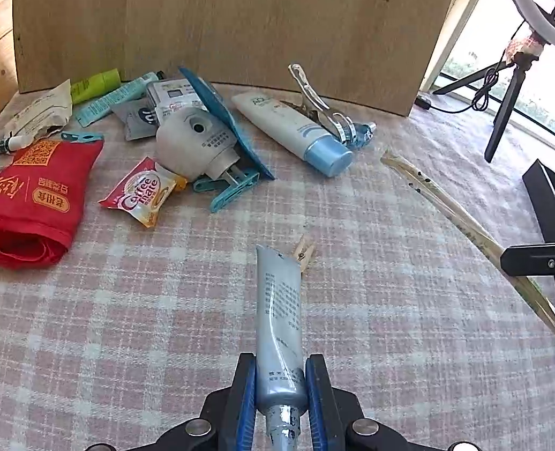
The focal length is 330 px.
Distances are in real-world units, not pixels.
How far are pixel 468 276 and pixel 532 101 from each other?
1.871ft

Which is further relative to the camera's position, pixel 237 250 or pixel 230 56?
pixel 230 56

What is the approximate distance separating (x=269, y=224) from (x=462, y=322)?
0.185 meters

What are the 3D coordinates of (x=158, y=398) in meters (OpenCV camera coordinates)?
(-0.074, 0.102, 0.170)

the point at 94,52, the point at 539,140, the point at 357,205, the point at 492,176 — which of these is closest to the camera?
the point at 357,205

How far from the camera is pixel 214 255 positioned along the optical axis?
237 millimetres

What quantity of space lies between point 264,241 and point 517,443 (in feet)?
0.931

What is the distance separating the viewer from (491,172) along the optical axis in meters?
0.396

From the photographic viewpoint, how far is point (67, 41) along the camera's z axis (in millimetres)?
302

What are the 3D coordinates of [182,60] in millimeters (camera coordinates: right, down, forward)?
(-112, -202, 350)

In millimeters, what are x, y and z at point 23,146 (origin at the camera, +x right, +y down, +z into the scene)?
(-263, -95, 263)

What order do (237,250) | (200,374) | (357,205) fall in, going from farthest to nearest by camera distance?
(357,205)
(237,250)
(200,374)

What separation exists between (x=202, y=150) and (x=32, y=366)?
0.196 m

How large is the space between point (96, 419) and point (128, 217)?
0.151 meters

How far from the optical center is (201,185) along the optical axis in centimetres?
26.7

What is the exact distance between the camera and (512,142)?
0.488 metres

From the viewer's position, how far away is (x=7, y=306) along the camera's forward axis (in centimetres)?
17.9

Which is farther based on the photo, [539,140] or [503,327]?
[539,140]

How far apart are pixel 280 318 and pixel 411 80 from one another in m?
0.387

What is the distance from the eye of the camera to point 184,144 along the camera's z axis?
23.5cm

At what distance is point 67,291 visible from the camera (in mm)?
198

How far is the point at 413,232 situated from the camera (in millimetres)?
289

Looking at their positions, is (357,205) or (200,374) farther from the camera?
(357,205)
